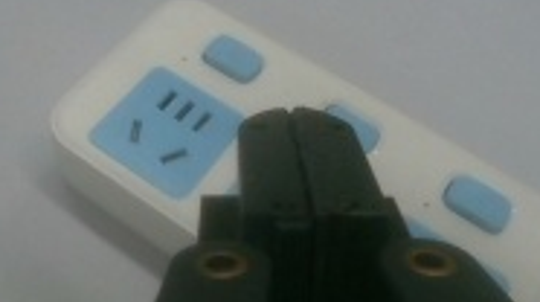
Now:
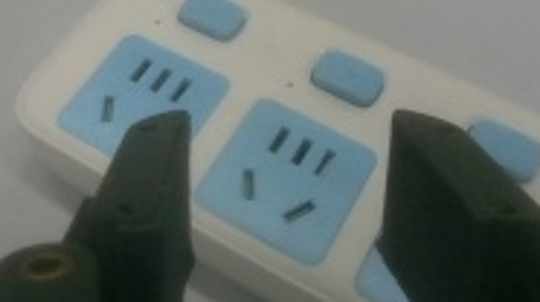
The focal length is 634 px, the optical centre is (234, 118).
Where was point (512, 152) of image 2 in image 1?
[485, 204]
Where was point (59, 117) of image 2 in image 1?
[91, 135]
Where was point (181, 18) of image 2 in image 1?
[205, 58]
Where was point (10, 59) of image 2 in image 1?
[34, 77]
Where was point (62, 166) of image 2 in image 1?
[86, 181]
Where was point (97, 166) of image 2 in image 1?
[124, 182]
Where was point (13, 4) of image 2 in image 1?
[39, 27]
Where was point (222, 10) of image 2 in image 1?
[242, 55]
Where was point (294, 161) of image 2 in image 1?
hidden
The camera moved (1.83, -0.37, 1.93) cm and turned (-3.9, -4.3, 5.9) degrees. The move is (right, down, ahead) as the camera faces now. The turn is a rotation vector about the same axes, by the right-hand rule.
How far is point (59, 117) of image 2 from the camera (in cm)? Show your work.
Match in image 1: (91, 135)
Lens distortion: small
Corrected for the turn = (91, 135) rotated by (3.9, 4.3, -5.9) degrees = (140, 104)
Parallax in x = 140 - 59 = 81 px
Pixels from centre = 140 - 234 = -94 px
Depth = (focal length * move right - pixels from centre * move ahead) / parallax = (634 * 1.83 - (-94) * 1.93) / 81 = (1160.22 - (-181.42)) / 81 = 1341.64 / 81 = 16.6 cm
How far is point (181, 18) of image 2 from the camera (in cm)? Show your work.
Match in image 1: (205, 58)
Lens distortion: small
Corrected for the turn = (205, 58) rotated by (3.9, 4.3, -5.9) degrees = (244, 15)
Parallax in x = 244 - 181 = 63 px
Pixels from centre = 244 - 234 = 10 px
Depth = (focal length * move right - pixels from centre * move ahead) / parallax = (634 * 1.83 - 10 * 1.93) / 63 = (1160.22 - 19.3) / 63 = 1140.92 / 63 = 18.1 cm
